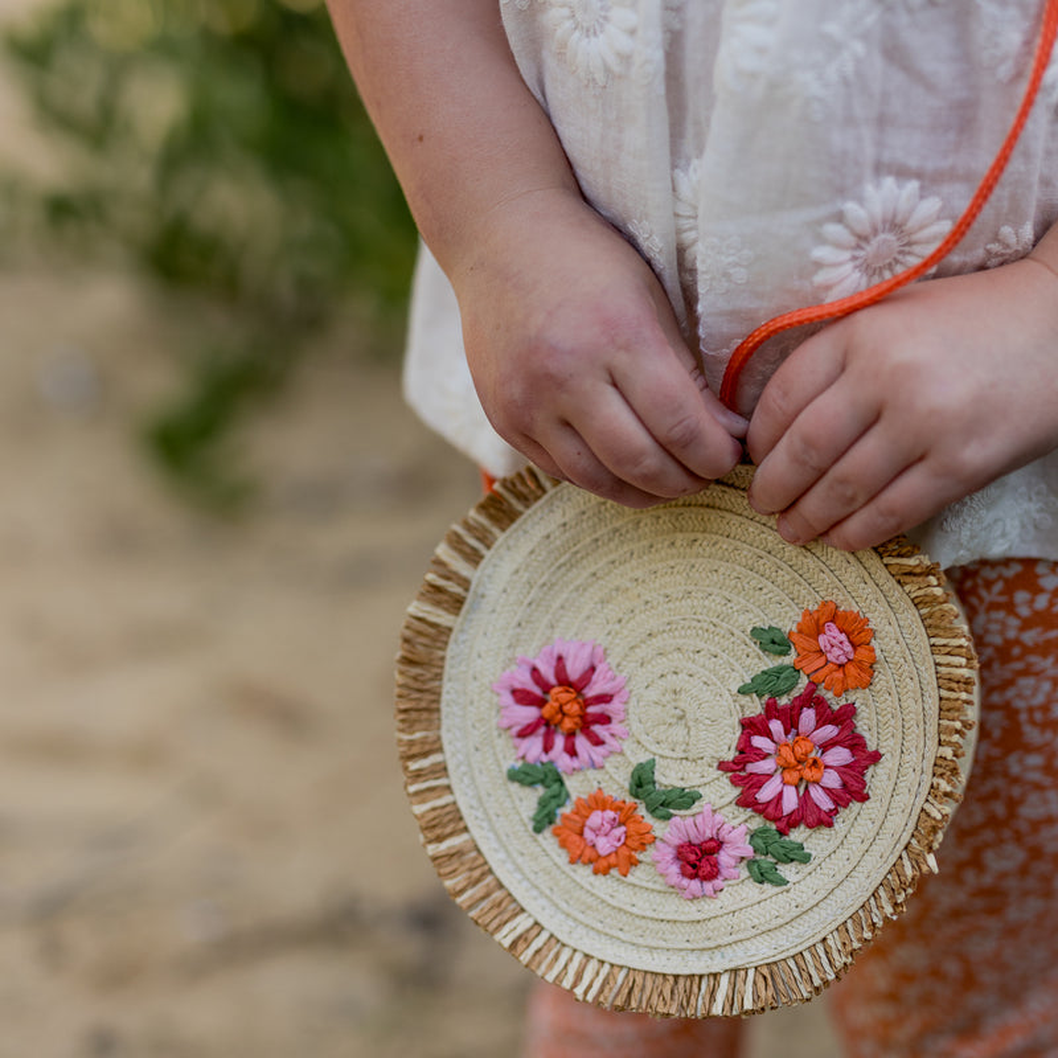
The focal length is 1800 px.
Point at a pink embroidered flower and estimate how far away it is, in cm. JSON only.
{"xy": [800, 761], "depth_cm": 49.8}
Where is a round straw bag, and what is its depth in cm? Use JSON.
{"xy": [679, 741], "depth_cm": 51.9}
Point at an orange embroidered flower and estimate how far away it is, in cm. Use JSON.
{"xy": [603, 833], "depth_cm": 51.4}
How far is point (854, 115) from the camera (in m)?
0.452
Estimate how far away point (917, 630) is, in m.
0.483
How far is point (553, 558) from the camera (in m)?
0.533
